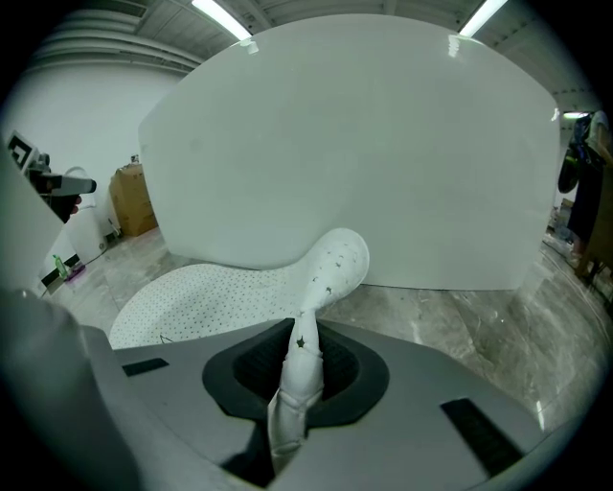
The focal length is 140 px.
depth check: the spot at pixel [367, 174] beyond the spot at pixel [315, 225]? -> No.
Measure the straight-line distance from the spot at pixel [355, 185] to the spot at pixel [334, 161]. In cm, please. -> 5.3 centimetres.
What's the z-distance of the spot at pixel [402, 196] from the camera in cm? -> 21.0 centimetres.
what is distance of the spot at pixel [355, 185] to the camera
In cm, please. -> 22.5 centimetres.
Which is nearer to us in this shot, the spot at pixel [334, 161] or the spot at pixel [242, 166]? -> The spot at pixel [334, 161].
For this image, is the spot at pixel [215, 176] less than 50 centimetres away from the camera? -> Yes.
